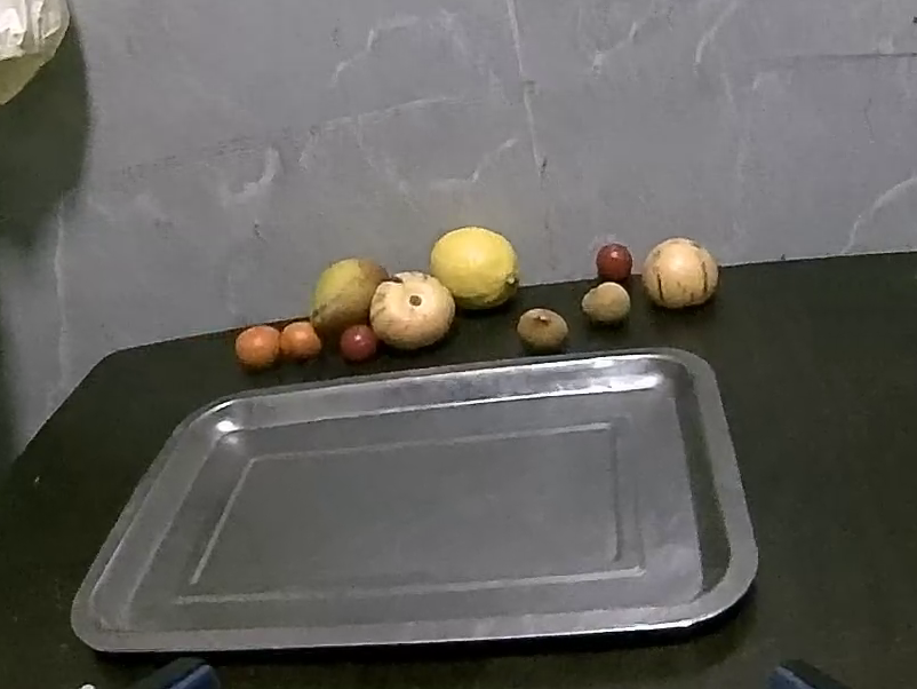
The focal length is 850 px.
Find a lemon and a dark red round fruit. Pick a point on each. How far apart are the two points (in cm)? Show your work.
Lemon: at (473, 259), depth: about 53.7 cm
Dark red round fruit: at (613, 259), depth: about 55.9 cm
Gap in the image plane: about 9.4 cm
Depth gap = 55.9 - 53.7 = 2.2 cm
Distance = sqrt(gap in the image plane^2 + depth gap^2) = sqrt(9.4^2 + 2.2^2) = 9.7 cm
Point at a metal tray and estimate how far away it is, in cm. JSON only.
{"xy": [569, 491], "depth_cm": 39.6}
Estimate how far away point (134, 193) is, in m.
0.57
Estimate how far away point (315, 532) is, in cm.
39.9
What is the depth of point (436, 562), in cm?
36.9
